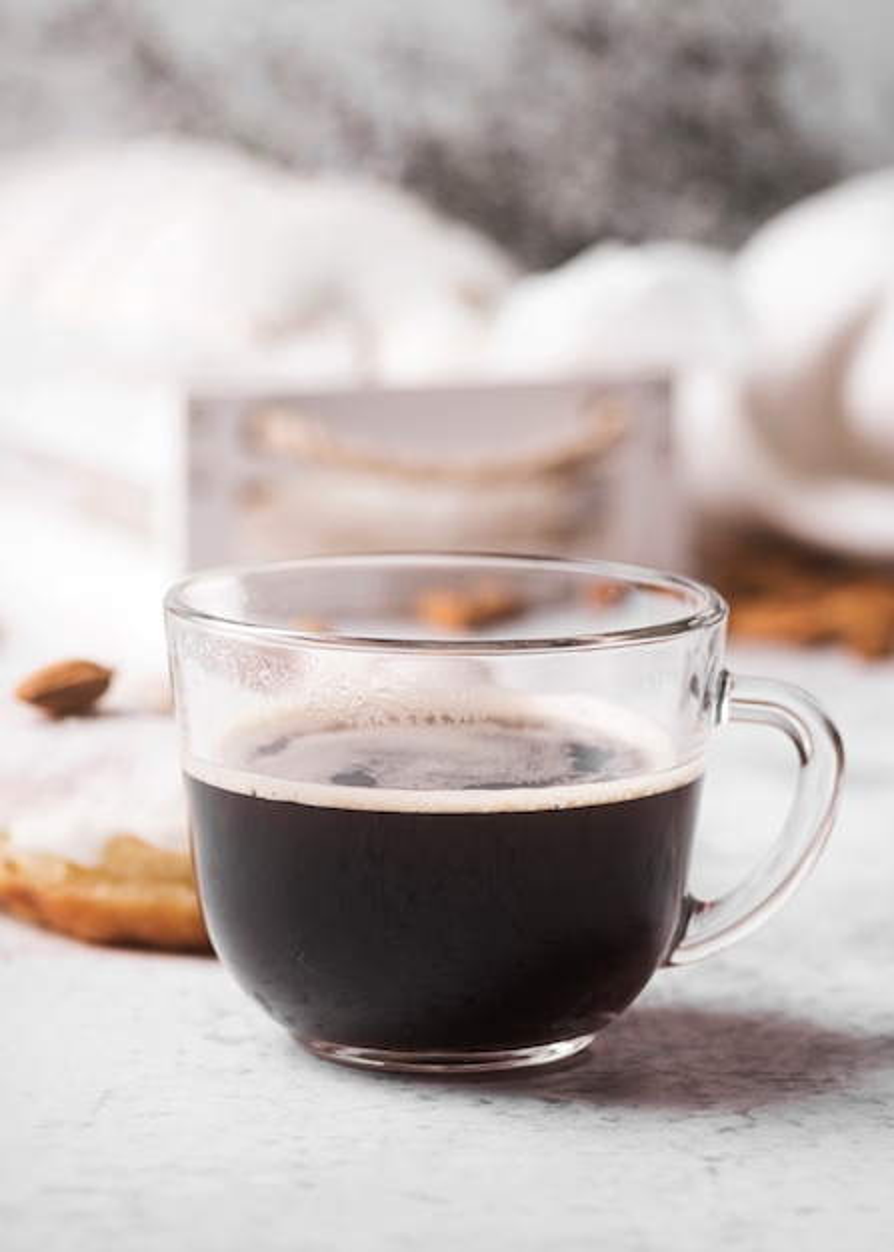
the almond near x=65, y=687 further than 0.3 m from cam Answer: Yes.
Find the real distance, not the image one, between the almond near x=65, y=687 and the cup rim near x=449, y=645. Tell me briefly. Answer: Approximately 0.135 m.
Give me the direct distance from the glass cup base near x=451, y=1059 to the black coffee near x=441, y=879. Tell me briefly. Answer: It's about 0.040 m.
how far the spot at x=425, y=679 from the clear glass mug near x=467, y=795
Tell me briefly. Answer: 0.022 m
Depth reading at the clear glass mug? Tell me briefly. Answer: 0.522 m.
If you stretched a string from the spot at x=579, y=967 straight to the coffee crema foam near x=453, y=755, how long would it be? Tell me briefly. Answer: The distance is about 0.042 m.
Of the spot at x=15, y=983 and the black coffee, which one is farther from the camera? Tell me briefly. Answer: I'd go with the spot at x=15, y=983.
